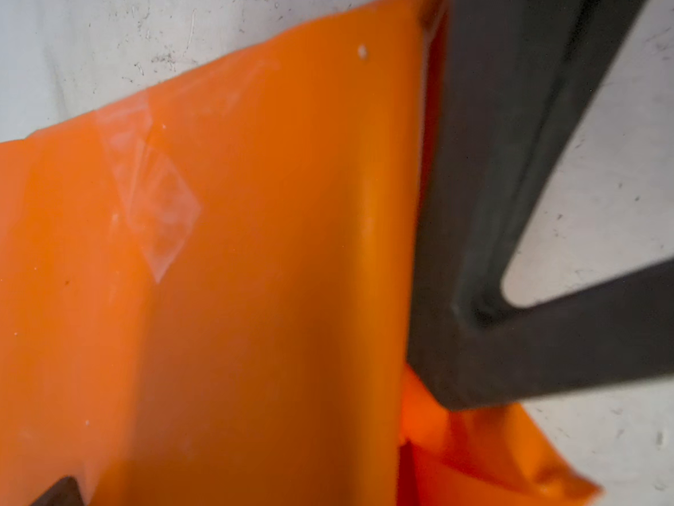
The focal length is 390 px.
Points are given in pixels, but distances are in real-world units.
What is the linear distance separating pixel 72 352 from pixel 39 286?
0.030 meters

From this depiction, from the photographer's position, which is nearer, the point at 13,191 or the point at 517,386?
the point at 517,386

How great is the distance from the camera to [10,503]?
10.4cm

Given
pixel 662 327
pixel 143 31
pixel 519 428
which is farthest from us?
pixel 143 31

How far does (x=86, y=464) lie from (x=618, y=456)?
0.150 meters

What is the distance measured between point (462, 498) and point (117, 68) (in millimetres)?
272

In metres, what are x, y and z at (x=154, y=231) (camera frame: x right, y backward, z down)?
(-0.045, -0.089, -0.005)

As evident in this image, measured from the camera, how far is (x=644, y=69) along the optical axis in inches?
5.38

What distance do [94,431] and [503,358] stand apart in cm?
9.8

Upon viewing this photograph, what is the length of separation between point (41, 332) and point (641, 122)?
194mm

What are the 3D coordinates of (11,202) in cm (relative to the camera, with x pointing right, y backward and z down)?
(-12.4, -13.0, -1.8)

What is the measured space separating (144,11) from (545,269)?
24.9 cm

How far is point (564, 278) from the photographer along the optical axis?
0.441ft

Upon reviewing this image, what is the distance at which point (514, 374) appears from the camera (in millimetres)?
56

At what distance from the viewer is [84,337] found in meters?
0.099

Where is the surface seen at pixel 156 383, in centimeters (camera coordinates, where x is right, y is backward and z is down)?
(-4.4, -8.6, 2.9)

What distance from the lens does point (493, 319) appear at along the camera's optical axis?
2.40 inches

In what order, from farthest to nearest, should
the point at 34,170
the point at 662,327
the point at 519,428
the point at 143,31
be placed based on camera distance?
1. the point at 143,31
2. the point at 34,170
3. the point at 519,428
4. the point at 662,327

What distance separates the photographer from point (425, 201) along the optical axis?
0.062m

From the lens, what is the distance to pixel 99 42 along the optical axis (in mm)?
241

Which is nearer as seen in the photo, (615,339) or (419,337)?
(615,339)

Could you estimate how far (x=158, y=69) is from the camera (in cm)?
21.6

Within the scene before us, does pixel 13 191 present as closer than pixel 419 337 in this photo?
No
